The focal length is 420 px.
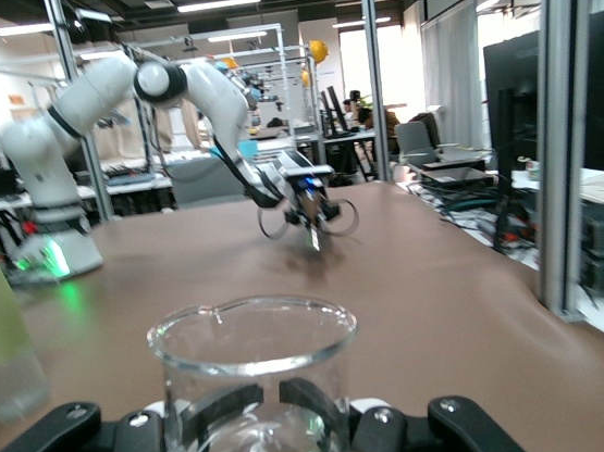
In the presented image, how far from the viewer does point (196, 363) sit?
0.349ft

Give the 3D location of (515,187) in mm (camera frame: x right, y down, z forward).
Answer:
(573, -104, 1124)

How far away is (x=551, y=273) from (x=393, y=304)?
23.9 cm

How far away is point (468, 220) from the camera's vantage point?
3.624 feet

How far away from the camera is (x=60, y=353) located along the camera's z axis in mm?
693

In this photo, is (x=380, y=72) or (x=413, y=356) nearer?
(x=413, y=356)

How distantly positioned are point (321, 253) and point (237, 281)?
0.721ft

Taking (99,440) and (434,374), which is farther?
(434,374)

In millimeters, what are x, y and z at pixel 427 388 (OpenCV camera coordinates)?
(148, 192, 496)

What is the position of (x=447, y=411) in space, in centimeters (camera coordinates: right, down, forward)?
(3.5, 4.5, 10.1)

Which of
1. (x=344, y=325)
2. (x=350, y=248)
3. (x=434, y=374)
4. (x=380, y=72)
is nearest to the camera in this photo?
(x=344, y=325)

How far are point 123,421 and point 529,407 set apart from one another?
1.519 ft

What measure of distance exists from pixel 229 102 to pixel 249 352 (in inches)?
36.41

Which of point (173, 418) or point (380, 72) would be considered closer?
point (173, 418)

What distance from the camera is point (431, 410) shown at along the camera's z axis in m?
0.102

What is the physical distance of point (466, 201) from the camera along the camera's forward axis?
3.942 feet

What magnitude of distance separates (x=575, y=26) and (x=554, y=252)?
290 mm

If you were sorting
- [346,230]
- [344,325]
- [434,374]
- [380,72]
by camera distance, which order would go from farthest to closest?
[380,72] > [346,230] > [434,374] > [344,325]

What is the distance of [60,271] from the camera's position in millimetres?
1034

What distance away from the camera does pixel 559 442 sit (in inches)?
15.63

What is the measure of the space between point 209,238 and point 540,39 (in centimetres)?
98.8

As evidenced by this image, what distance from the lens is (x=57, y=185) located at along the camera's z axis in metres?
1.002

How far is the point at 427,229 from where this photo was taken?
1.078 m
